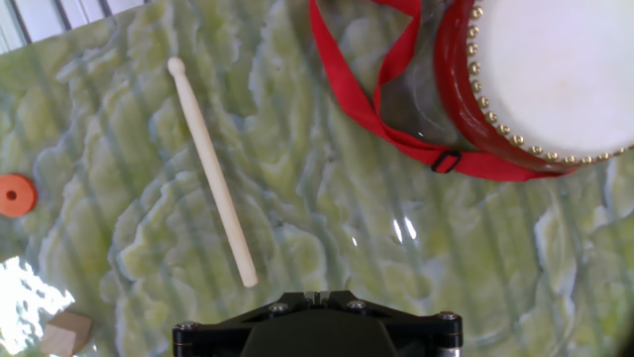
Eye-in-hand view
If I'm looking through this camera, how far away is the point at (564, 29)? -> 31.2 cm
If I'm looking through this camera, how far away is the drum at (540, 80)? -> 31.7 cm
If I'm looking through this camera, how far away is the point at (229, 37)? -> 41.9 cm
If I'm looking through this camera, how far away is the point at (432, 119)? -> 43.4 cm
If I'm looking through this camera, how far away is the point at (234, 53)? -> 42.2 cm
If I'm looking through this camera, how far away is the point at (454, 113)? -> 37.9 cm
